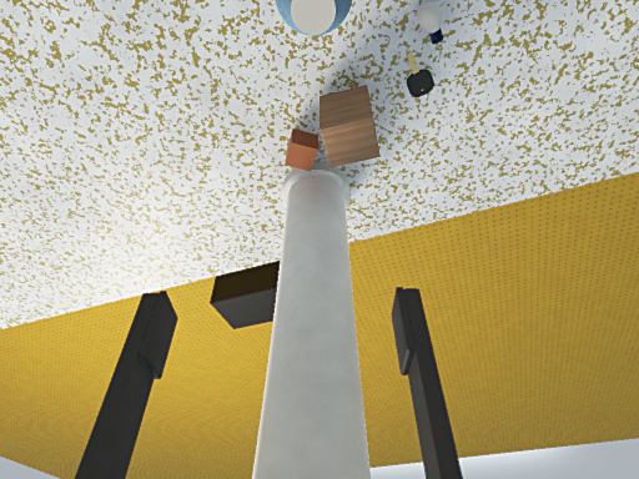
How far from the camera would you say the key at (418, 79) is?
=> Approx. 43.9 centimeters
Given the bulb at (431, 20) and pixel (56, 291), return the one closer to the camera.
=> The bulb at (431, 20)
Along the viewing direction, how far away is the block at (348, 126)?
=> Approx. 40.4 centimeters
Estimate the distance between the camera and pixel (342, 9).
=> Approx. 30.1 centimeters
What's the z-distance of pixel (401, 272) from the camera?
=> Approx. 210.2 centimeters
